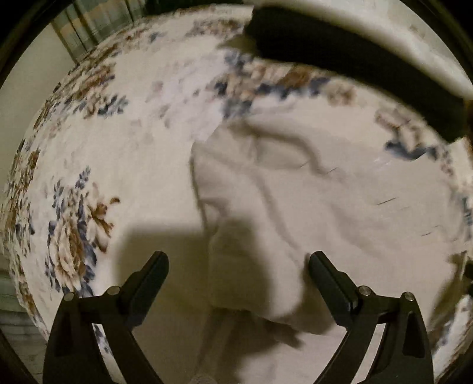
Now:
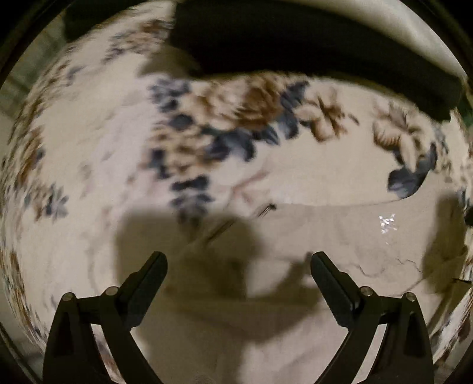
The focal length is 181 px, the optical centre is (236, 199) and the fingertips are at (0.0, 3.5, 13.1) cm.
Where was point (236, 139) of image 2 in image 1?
[275, 89]
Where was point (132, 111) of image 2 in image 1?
[207, 63]
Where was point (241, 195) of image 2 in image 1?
[272, 114]
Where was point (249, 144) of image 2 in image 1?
[284, 92]
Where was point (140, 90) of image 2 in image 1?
[215, 55]
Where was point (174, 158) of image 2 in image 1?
[232, 89]
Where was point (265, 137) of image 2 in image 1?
[295, 93]
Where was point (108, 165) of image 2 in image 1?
[180, 85]
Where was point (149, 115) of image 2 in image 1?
[219, 67]
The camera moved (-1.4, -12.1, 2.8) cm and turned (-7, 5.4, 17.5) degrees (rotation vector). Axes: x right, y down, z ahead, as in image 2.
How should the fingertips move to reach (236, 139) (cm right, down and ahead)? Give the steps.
Match in image 1: (275, 89)
Lens distortion: too large to triangulate
Depth by eye: about 15.6 cm
Right of the camera: about 0.0 cm
Down from the camera: about -5.4 cm
Offset = (right, down, depth) - fingertips = (0.0, -5.4, 15.6) - (0.0, 3.5, 13.1) = (0.0, -8.9, 2.5) cm
Between the fingers? no
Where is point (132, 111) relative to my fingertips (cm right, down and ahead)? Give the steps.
Match in image 1: (207, 63)
Lens distortion: too large to triangulate
Depth by eye: about 17.5 cm
Right of the camera: about -12.7 cm
Down from the camera: about -10.8 cm
Offset = (right, down, depth) - fingertips = (-12.7, -10.8, 17.5) - (0.0, 3.5, 13.1) = (-12.7, -14.3, 4.4) cm
Between the fingers? no
